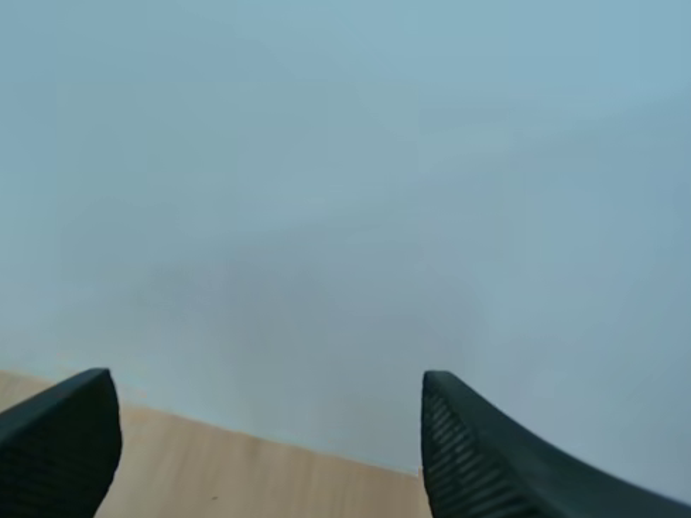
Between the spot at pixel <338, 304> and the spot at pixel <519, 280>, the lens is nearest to the spot at pixel <519, 280>.
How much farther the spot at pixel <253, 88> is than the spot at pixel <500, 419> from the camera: 10.3 cm.
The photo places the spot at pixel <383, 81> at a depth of 18.1 cm.
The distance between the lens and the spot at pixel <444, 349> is 29.3 cm.
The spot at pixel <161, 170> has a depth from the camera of 23.5 cm.
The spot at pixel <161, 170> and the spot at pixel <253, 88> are 6.7 cm apart.
